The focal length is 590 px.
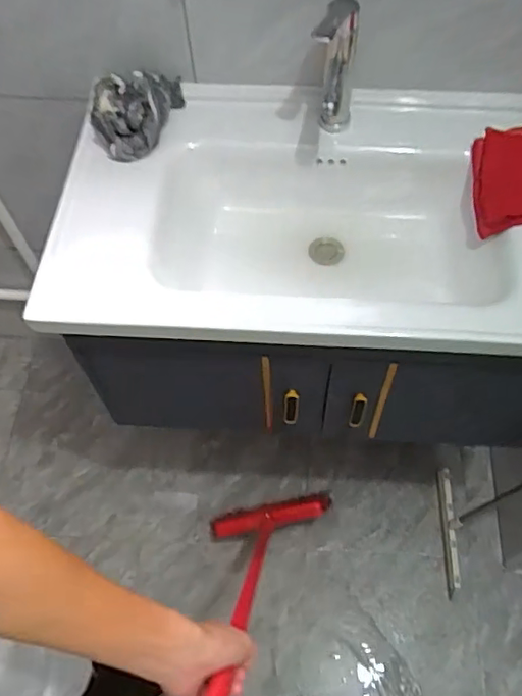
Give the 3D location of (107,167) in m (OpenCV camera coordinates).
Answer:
(-0.242, -0.284, 0.959)

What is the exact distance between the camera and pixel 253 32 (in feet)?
3.25

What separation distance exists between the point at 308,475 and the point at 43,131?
0.96 metres

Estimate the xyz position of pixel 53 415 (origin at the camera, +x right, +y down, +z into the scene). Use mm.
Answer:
(-560, 184, 1599)

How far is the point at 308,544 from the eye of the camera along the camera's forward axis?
139.5 centimetres

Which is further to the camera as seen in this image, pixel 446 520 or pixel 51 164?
pixel 446 520

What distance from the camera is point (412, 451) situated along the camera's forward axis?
146.9 centimetres

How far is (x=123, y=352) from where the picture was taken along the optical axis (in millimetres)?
856

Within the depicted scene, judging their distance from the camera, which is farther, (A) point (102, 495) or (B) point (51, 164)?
(A) point (102, 495)

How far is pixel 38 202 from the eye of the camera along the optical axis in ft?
4.11

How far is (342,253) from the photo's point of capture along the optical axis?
38.65 inches

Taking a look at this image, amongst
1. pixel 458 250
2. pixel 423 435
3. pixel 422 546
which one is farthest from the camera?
pixel 422 546

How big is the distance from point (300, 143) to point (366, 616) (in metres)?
1.02

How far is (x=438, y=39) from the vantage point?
928 mm

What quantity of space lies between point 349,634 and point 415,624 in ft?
0.51

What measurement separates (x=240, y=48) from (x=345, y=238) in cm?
36.0

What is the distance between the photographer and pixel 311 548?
4.561 feet

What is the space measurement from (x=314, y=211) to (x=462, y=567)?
0.91m

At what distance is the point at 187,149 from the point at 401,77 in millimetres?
383

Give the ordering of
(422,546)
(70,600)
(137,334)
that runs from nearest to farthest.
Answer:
(70,600)
(137,334)
(422,546)

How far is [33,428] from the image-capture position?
5.219ft

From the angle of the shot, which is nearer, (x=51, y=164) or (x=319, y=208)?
(x=319, y=208)

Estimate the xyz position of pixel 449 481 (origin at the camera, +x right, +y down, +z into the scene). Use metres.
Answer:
(0.468, 0.332, 1.422)
